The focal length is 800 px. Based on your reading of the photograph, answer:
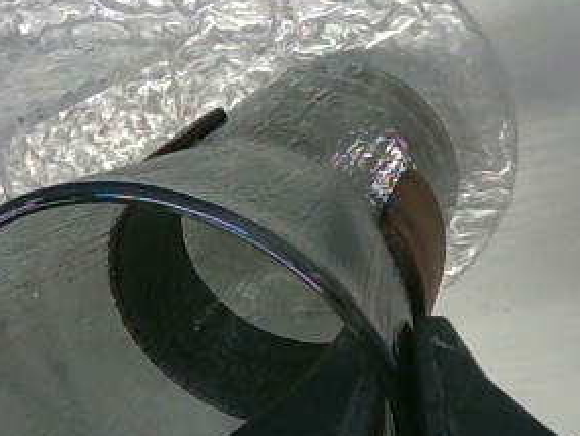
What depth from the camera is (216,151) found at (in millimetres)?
143

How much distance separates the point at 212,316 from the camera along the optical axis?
19.2 cm

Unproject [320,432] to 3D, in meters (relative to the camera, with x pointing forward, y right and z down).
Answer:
(0.088, 0.003, 0.024)

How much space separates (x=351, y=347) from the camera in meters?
0.120

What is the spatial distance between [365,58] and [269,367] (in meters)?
0.088

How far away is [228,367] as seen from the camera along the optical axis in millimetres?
186

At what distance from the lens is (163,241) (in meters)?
0.179

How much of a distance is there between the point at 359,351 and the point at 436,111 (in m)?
0.116

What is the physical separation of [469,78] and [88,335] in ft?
0.384

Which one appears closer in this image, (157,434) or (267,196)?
(267,196)

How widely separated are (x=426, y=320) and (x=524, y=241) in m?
0.103

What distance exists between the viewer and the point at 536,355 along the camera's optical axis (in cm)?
24.2

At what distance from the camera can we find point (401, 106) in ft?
0.672

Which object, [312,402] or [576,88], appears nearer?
[312,402]

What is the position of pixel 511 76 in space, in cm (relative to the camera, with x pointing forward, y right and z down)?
(21.0, 6.0, -3.8)

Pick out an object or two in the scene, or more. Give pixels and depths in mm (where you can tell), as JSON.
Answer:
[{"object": "tray", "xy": [74, 31], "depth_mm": 243}, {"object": "clear cup", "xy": [257, 182]}]

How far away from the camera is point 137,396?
17.0cm
